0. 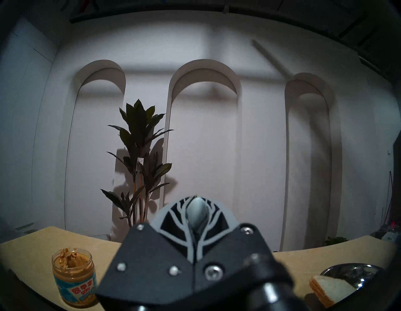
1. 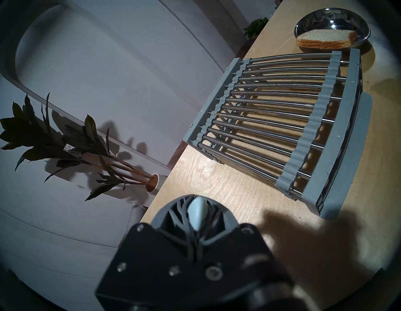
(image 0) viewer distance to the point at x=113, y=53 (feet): 5.4
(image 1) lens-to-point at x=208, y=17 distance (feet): 5.2
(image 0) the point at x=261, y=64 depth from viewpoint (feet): 5.4
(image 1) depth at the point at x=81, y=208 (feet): 4.8
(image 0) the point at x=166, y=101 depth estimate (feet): 5.2
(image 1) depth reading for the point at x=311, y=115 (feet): 0.5
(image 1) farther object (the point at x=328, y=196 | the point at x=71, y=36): point at x=71, y=36
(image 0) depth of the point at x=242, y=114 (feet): 5.2
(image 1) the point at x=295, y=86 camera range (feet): 0.6
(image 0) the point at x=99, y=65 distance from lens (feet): 5.7
